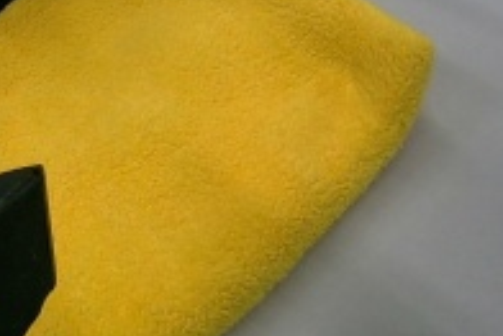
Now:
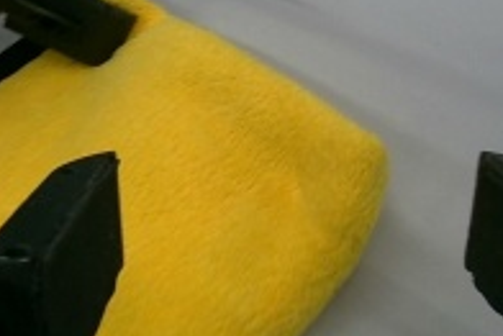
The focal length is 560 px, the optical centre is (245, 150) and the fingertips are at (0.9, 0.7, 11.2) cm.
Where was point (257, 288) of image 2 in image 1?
[319, 159]
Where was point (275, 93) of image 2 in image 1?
out of view
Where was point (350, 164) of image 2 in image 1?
[404, 58]
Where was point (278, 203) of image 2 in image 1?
[334, 93]
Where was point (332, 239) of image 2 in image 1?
[383, 123]
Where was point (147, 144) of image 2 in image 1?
[211, 43]
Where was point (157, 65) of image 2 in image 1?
out of view
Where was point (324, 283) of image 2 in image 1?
[374, 159]
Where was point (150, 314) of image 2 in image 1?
[225, 175]
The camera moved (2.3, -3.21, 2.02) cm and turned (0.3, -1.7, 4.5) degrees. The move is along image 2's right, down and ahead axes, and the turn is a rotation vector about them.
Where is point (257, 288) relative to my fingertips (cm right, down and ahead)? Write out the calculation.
In image 1: (319, 159)
Lens distortion: small
Without the rotation = (319, 159) rotated by (-0.3, 1.7, -4.5) degrees = (337, 155)
Disparity in y = 155 - 288 = -133 px
Pixels from centre = 155 - 150 = 5 px
Depth = (focal length * move down - pixels from centre * move ahead) / disparity = (560 * (-3.21) - 5 * 2.02) / (-133) = (-1797.6 - 10.1) / (-133) = -1807.7 / (-133) = 13.6 cm
Right of the camera = (x - centre x) * depth / focal length = (257 - 245) * 13.6 / 560 = 0.3 cm
Down from the camera = (y - centre y) * depth / focal length = (288 - 150) * 13.6 / 560 = 3.4 cm
From the fingertips = (right, down, depth) - fingertips = (0.3, 3.4, 13.6) - (0.9, 0.7, 11.2) = (-0.6, 2.7, 2.4) cm
Is that point where the fingertips would close? no
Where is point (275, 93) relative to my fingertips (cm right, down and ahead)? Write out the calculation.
In image 1: out of view, so can't triangulate
Estimated depth ≈ 16.8 cm
Right of the camera = (x - centre x) * depth / focal length = (275 - 245) * 16.8 / 560 = 0.9 cm
Down from the camera = (y - centre y) * depth / focal length = (93 - 150) * 16.8 / 560 = -1.7 cm
From the fingertips = (right, down, depth) - fingertips = (0.9, -1.7, 16.8) - (0.9, 0.7, 11.2) = (0.0, -2.4, 5.6) cm
Is that point where the fingertips would close? no
